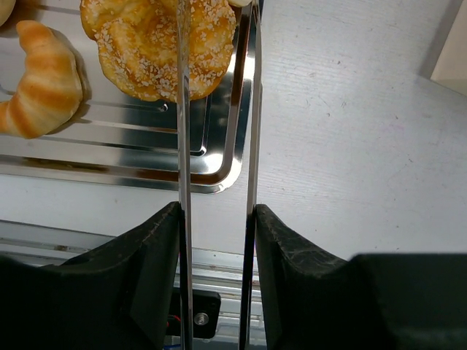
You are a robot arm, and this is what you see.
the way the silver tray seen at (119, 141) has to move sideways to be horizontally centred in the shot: right.
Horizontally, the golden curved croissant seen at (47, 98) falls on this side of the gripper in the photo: left
